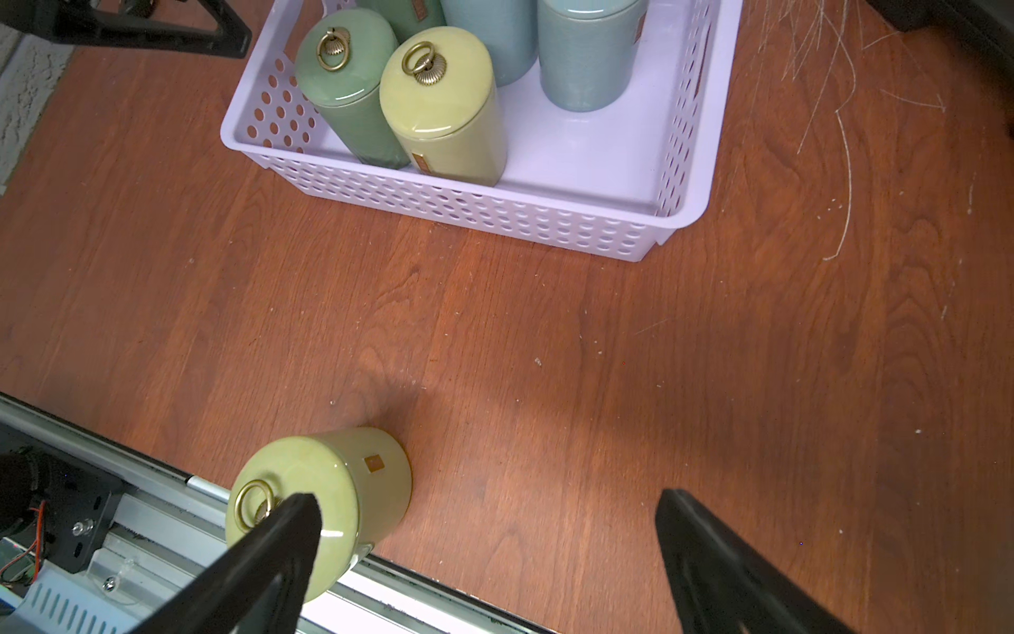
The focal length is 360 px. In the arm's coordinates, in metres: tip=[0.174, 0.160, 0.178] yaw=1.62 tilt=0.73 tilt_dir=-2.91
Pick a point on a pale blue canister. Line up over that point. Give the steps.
Pale blue canister: at (589, 31)
Going straight down, the gripper lands at: (529, 449)
Error right in the image ≈ 0.051 m
Error up in the image ≈ 0.255 m
Image right, in the arm's axes = (cos(yaw), sin(yaw)) = (cos(1.62), sin(1.62)) = (-0.049, 0.999)
Image up, in the arm's axes = (-sin(yaw), cos(yaw)) = (-0.999, -0.049)
Move = error right × image right + error up × image up = 0.051 × (-0.049, 0.999) + 0.255 × (-0.999, -0.049) = (-0.257, 0.038) m
Goal = tip + move = (0.174, 0.160) + (-0.257, 0.038) = (-0.083, 0.198) m
Length of the move = √((-0.257)² + 0.038²) = 0.260 m
Already lined up (within 0.02 m)? 0.260 ≥ 0.02, so no
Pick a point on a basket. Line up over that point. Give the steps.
Basket: at (603, 183)
Going straight down, the gripper lands at: (529, 449)
Error right in the image ≈ 0.065 m
Error up in the image ≈ 0.193 m
Image right, in the arm's axes = (cos(yaw), sin(yaw)) = (cos(1.62), sin(1.62)) = (-0.049, 0.999)
Image up, in the arm's axes = (-sin(yaw), cos(yaw)) = (-0.999, -0.049)
Move = error right × image right + error up × image up = 0.065 × (-0.049, 0.999) + 0.193 × (-0.999, -0.049) = (-0.196, 0.055) m
Goal = tip + move = (0.174, 0.160) + (-0.196, 0.055) = (-0.022, 0.215) m
Length of the move = √((-0.196)² + 0.055²) = 0.204 m
Already lined up (within 0.02 m)? 0.204 ≥ 0.02, so no
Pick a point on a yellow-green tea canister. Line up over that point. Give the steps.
Yellow-green tea canister: at (350, 465)
Going straight down, the gripper lands at: (529, 449)
Error right in the image ≈ -0.095 m
Error up in the image ≈ -0.002 m
Image right, in the arm's axes = (cos(yaw), sin(yaw)) = (cos(1.62), sin(1.62)) = (-0.049, 0.999)
Image up, in the arm's axes = (-sin(yaw), cos(yaw)) = (-0.999, -0.049)
Move = error right × image right + error up × image up = -0.095 × (-0.049, 0.999) + (-0.002) × (-0.999, -0.049) = (0.007, -0.095) m
Goal = tip + move = (0.174, 0.160) + (0.007, -0.095) = (0.181, 0.065) m
Length of the move = √(0.007² + (-0.095)²) = 0.095 m
Already lined up (within 0.02 m)? 0.095 ≥ 0.02, so no
